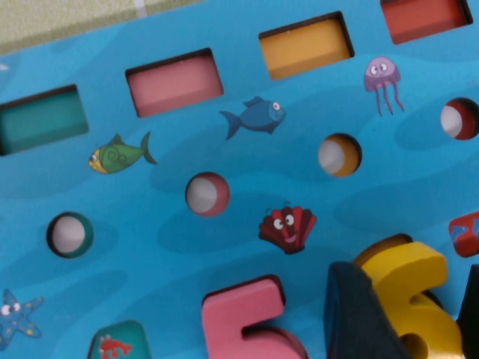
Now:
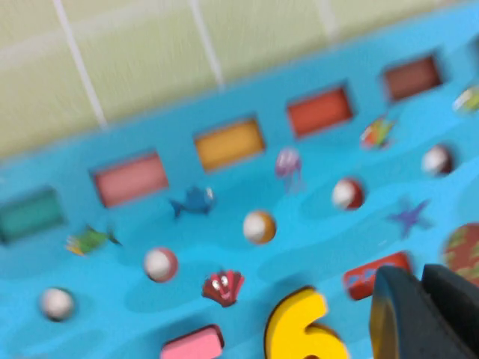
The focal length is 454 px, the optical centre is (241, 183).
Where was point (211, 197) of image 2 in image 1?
[278, 112]
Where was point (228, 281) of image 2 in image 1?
[295, 221]
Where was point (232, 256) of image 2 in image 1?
[301, 191]
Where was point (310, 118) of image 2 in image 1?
[411, 21]
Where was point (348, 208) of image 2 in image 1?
[457, 138]
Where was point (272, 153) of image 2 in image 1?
[361, 62]
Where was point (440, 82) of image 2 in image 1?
out of view
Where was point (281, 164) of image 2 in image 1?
[371, 76]
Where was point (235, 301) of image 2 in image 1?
[302, 248]
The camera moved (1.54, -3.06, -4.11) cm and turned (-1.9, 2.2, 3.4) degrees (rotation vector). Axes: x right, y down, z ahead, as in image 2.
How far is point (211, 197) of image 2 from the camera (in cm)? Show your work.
Match in image 1: (278, 112)
Lens distortion: small
Without the rotation = (278, 112) rotated by (1.9, -2.2, -3.4) degrees = (256, 95)
Disparity in y = 95 - 197 = -102 px
Pixels from centre = 95 - 183 = -88 px
Depth = (focal length × move down - pixels from centre × move ahead) / disparity = (454 × (-3.06) - (-88) × (-4.11)) / (-102) = (-1389.24 - 361.68) / (-102) = -1750.92 / (-102) = 17.2 cm
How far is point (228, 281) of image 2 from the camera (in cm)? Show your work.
Match in image 1: (295, 221)
Lens distortion: small
Without the rotation = (295, 221) rotated by (1.9, -2.2, -3.4) degrees = (279, 203)
Disparity in y = 203 - 281 = -78 px
Pixels from centre = 203 - 183 = 20 px
Depth = (focal length × move down - pixels from centre × move ahead) / disparity = (454 × (-3.06) - 20 × (-4.11)) / (-78) = (-1389.24 - (-82.2)) / (-78) = -1307.04 / (-78) = 16.8 cm
